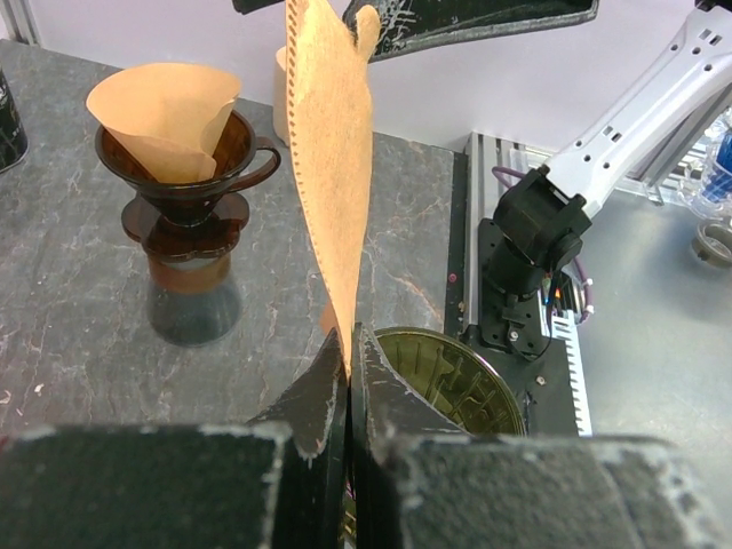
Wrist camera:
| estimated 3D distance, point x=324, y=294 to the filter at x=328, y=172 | 43.9 cm |
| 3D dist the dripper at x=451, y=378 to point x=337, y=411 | 20.2 cm |
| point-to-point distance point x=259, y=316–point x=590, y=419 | 35.3 cm |
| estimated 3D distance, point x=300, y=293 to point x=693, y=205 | 63.7 cm |
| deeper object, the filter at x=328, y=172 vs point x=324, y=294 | point x=324, y=294 |
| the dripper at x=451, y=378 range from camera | 27.9 cm |
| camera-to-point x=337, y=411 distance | 8.6 cm |
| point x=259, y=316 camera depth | 50.6 cm |
